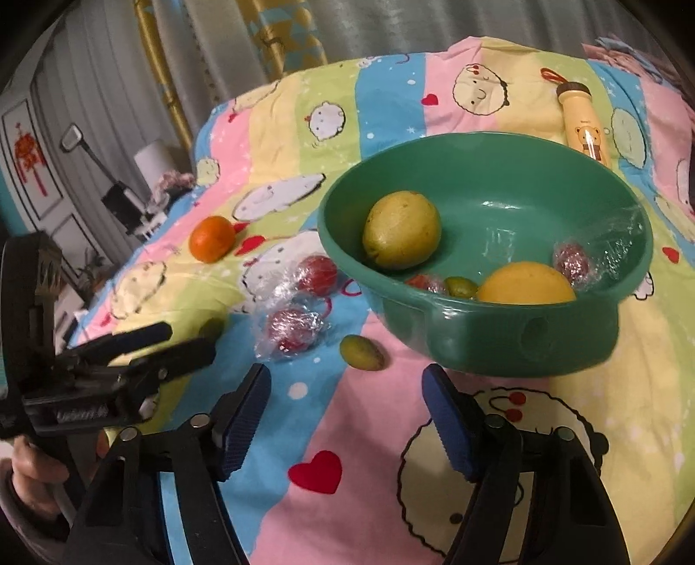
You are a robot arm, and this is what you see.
Give me the range from the camera to the spot at pixel [356, 419].
a: 82 millimeters
b: 134 millimeters
-> b
Camera-to-spot at pixel [458, 221] range?
a: 112 millimeters
b: 219 millimeters
-> b
Distance of the spot at pixel [481, 446] from the lens?
a: 133 millimeters
b: 62 millimeters
-> b
In three-dimensional space, how far apart are the spot at pixel [398, 114] and the spot at pixel [481, 446]?
a: 856 millimeters
b: 252 millimeters
c: 137 millimeters
d: 465 millimeters
-> d
Tell me the distance from the viewpoint to the spot at pixel [372, 480].
a: 43 millimeters
b: 68 millimeters
c: 106 millimeters
-> c
Tell me the distance from the viewpoint to the spot at pixel [371, 479].
a: 62 millimeters
b: 107 millimeters
c: 185 millimeters
d: 319 millimeters
-> b
I need to know which is nearer the camera, the spot at pixel [537, 154] or the spot at pixel [398, 114].
a: the spot at pixel [398, 114]
b: the spot at pixel [537, 154]
-> b
What is the true 3D distance from the spot at pixel [458, 221] to the spot at pixel [356, 419]?
a: 100 millimeters
b: 185 millimeters
-> b
